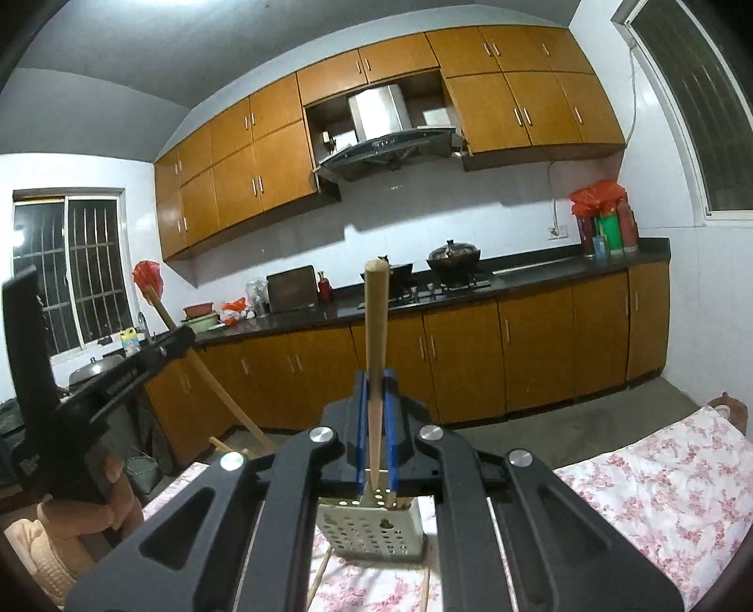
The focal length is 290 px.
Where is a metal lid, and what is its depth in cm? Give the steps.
Location: (453, 249)
Edge pixels: (431, 252), (472, 245)
Size in the image = sqrt((472 - 431)^2 + (252 - 245)^2) = 42 px
Real size ≈ 23.4 cm
Distance = focal length * real size / size in the image = 290 * 23.4 / 42 = 161.6 cm
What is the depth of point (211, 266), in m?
2.350
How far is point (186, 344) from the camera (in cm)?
19.0
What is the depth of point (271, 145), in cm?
160.4
